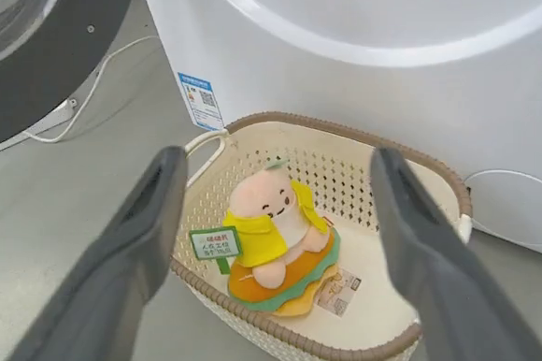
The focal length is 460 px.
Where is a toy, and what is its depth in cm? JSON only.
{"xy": [286, 261], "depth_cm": 49.0}
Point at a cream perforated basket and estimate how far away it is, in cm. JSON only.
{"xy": [348, 352], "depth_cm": 34.2}
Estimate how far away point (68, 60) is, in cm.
50.2
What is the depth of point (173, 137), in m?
0.820
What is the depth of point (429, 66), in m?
0.426
